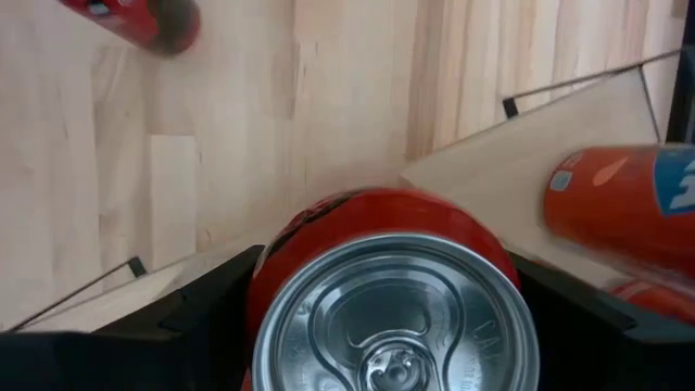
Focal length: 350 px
Input: How far ahead of your fingertips is the red cola can at [158, 23], counting only the way the gripper faces?
(a) 18.9 centimetres (b) 10.6 centimetres
Output: a
Input: which way to nudge the arm for the red cola can at [158, 23], left or right
(a) left (b) right
Output: a
Input: whats the distance to the canned beverage at [387, 310] from the gripper fingers
(a) 3.6 centimetres (b) 1.7 centimetres
Output: a
Input: Seen from my wrist camera, is the red cola can at [158, 23] above or below my line, and how far?
(a) up: 8.6 centimetres (b) down: 8.6 centimetres
Output: a
